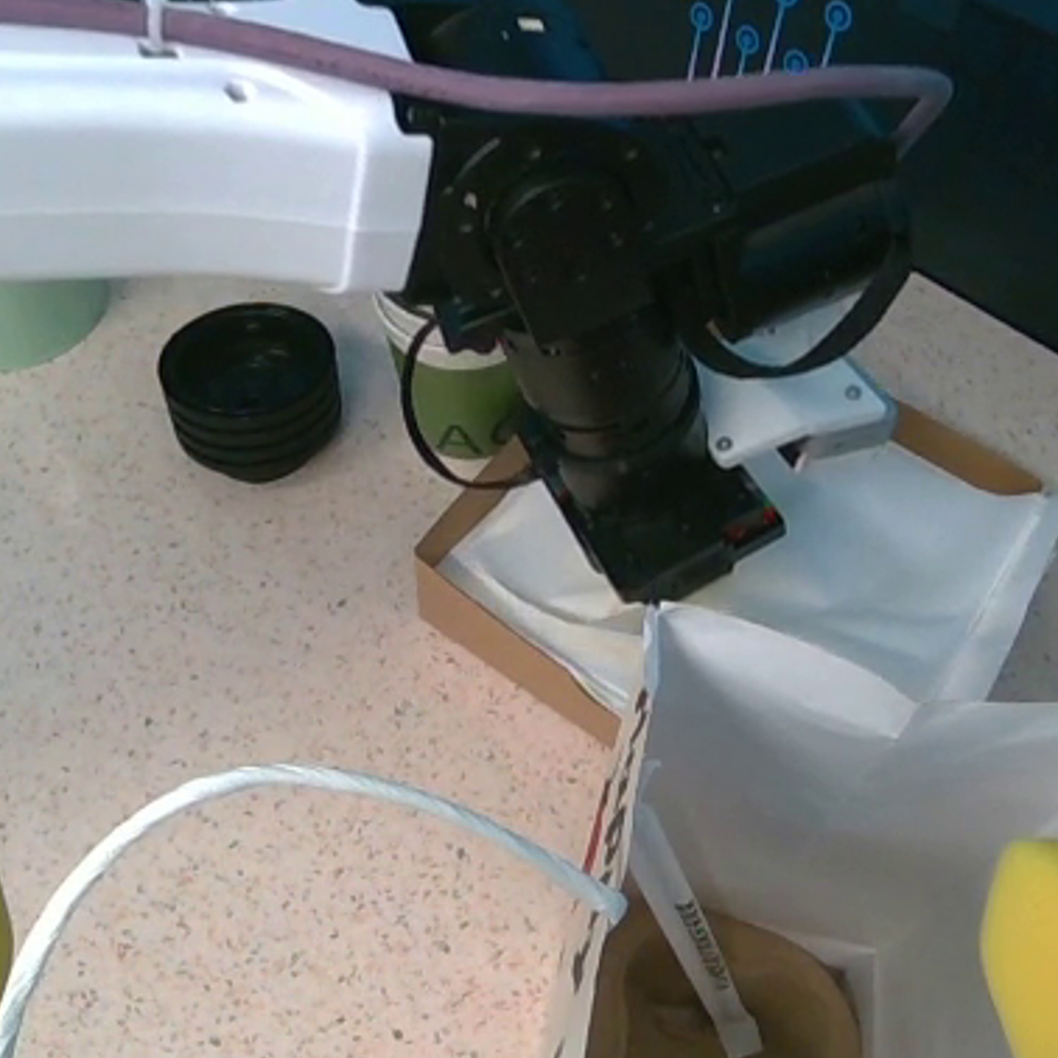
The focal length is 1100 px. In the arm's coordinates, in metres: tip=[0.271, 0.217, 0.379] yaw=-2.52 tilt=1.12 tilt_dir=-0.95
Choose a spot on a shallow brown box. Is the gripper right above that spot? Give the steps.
Shallow brown box: at (516, 639)
Where the gripper would land: below the picture
Offset right in the picture: about 0.013 m
Offset up in the picture: about 0.209 m
Picture right, in the arm's axes = (cos(yaw), sin(yaw)) = (cos(-2.52), sin(-2.52)) = (-0.813, -0.582)
Picture up, in the arm's axes = (-sin(yaw), cos(yaw)) = (0.582, -0.813)
Move = offset right * picture right + offset up * picture up = 0.013 * (-0.813, -0.582) + 0.209 * (0.582, -0.813) = (0.111, -0.177) m
New position = tip + move = (0.271, 0.217) + (0.111, -0.177) = (0.382, 0.040) m
Distance to move = sqrt(0.111^2 + (-0.177)^2) = 0.209 m
Lined up (within 0.02 m)? 0.209 >= 0.02, so no
